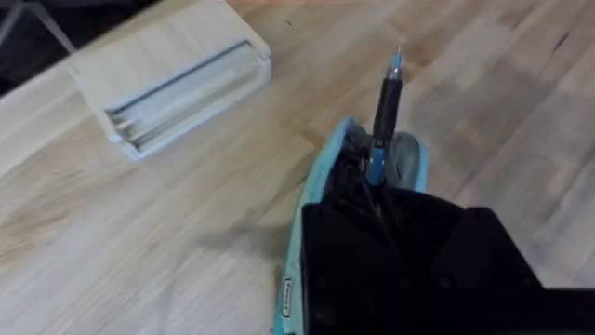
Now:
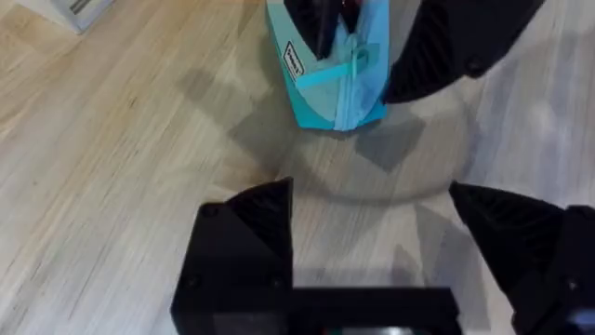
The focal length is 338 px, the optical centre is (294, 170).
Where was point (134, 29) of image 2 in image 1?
[181, 172]
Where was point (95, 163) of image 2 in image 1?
[102, 295]
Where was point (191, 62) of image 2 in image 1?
[214, 227]
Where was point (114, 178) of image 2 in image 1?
[112, 317]
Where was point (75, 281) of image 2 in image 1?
out of view
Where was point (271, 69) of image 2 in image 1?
[276, 262]
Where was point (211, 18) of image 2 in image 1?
[248, 187]
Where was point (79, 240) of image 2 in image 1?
out of view
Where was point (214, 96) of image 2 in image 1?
[219, 270]
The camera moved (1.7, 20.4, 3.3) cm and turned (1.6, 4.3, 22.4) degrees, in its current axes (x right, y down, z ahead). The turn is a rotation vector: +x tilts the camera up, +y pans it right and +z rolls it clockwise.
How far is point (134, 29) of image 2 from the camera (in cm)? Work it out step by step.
Match in image 1: (181, 172)
Lens distortion: small
With the camera's turn undone = (181, 172) rotated by (-1.6, -4.3, -22.4) degrees = (164, 231)
Shift in y = 231 − 29 = 202 px
Pixels from centre = 231 − 170 = 61 px
Depth = (focal length × move down − pixels from centre × move ahead) ÷ shift = (338 × 20.4 − 61 × 3.3) ÷ 202 = (6895.2 − 201.3) ÷ 202 = 6693.9 ÷ 202 = 33.1 cm
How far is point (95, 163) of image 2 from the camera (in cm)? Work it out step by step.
Match in image 1: (102, 295)
Lens distortion: small
With the camera's turn undone = (102, 295) rotated by (-1.6, -4.3, -22.4) degrees = (133, 384)
Shift in y = 384 − 163 = 221 px
Pixels from centre = 384 − 170 = 214 px
Depth = (focal length × move down − pixels from centre × move ahead) ÷ shift = (338 × 20.4 − 214 × 3.3) ÷ 221 = (6895.2 − 706.2) ÷ 221 = 6189 ÷ 221 = 28.0 cm
